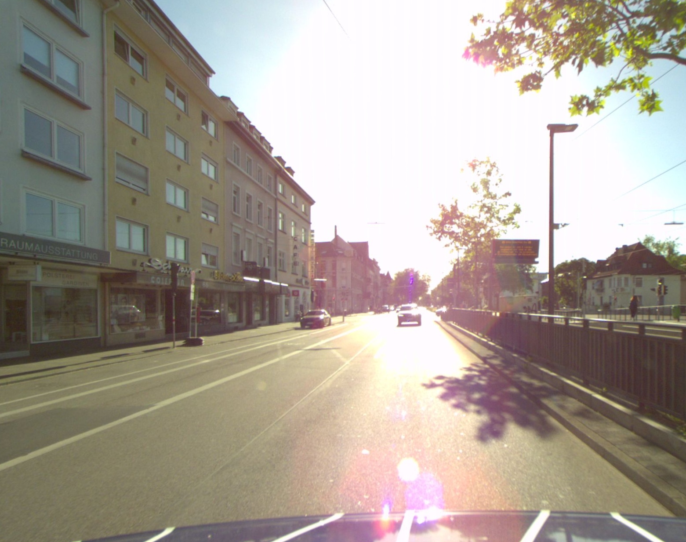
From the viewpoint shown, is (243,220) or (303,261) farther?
(303,261)

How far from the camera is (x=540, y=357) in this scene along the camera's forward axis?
697 cm

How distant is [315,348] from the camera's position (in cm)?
1685

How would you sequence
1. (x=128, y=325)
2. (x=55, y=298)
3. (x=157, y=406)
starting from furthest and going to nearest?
(x=128, y=325)
(x=55, y=298)
(x=157, y=406)

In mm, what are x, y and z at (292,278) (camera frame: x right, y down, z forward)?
(-4736, 927, 43022)

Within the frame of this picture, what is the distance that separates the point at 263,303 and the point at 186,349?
17.9m

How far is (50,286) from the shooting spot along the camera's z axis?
629 inches

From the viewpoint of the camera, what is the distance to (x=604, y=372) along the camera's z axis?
176 inches

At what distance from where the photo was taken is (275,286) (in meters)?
34.4

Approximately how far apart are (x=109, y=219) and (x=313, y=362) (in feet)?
38.8

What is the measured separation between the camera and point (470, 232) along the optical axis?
1880cm

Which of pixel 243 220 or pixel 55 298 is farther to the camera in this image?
pixel 243 220

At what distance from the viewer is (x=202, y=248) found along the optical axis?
26251 mm

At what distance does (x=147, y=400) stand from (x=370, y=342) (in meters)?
11.4

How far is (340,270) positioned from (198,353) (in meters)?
63.2

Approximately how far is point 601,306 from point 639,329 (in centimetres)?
5985

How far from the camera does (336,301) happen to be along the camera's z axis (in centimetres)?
6730

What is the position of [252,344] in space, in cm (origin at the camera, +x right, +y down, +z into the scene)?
(-414, 360, 2009)

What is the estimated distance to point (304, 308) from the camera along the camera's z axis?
45.8 meters

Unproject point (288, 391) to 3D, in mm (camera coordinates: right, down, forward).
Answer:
(-1038, 2485, 8337)

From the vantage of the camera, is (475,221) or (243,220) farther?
(243,220)

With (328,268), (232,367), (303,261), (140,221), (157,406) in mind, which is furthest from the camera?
(328,268)

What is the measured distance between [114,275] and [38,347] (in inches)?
148
